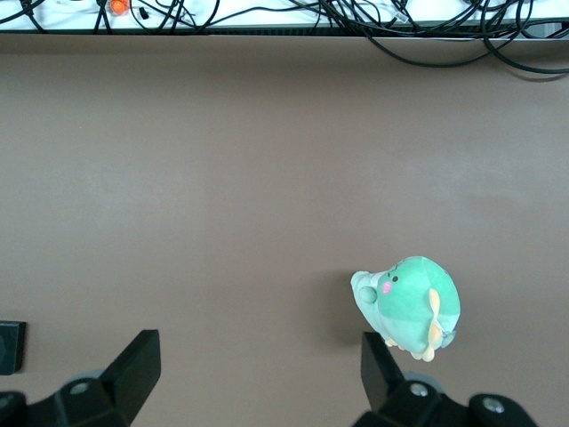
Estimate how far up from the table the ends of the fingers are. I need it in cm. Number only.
43.2
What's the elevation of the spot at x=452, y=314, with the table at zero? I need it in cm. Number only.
17.5
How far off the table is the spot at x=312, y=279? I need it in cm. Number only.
0.0
